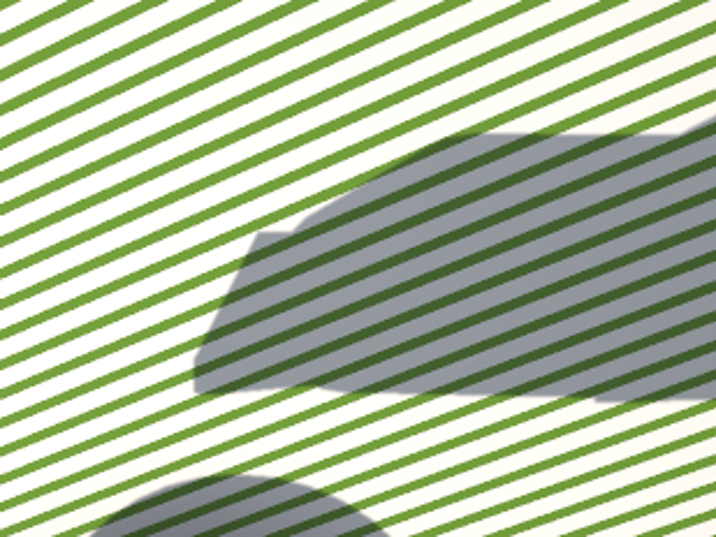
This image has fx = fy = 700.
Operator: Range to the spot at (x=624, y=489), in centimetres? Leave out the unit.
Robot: 22.4
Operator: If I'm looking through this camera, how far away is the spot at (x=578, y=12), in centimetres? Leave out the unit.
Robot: 20.2
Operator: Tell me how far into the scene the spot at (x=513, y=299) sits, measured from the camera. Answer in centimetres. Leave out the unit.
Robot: 21.0
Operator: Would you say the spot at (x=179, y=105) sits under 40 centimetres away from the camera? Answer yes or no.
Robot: Yes
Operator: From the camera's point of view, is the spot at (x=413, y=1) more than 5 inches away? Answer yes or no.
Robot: Yes
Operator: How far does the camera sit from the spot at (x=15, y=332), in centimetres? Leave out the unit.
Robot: 18.9
